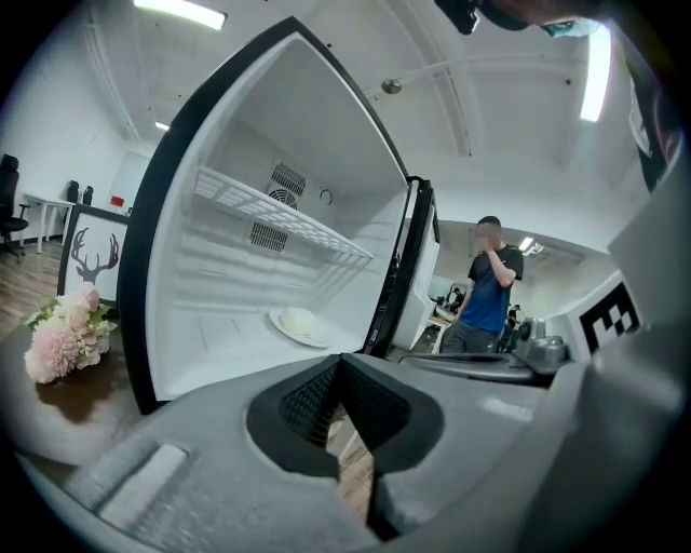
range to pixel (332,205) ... 46.5 centimeters
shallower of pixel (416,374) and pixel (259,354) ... Pixel (416,374)
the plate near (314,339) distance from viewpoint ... 31.5 centimeters
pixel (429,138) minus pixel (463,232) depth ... -201.5 centimeters
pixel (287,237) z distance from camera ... 38.8 centimeters
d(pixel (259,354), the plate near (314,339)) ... 12.2 centimeters
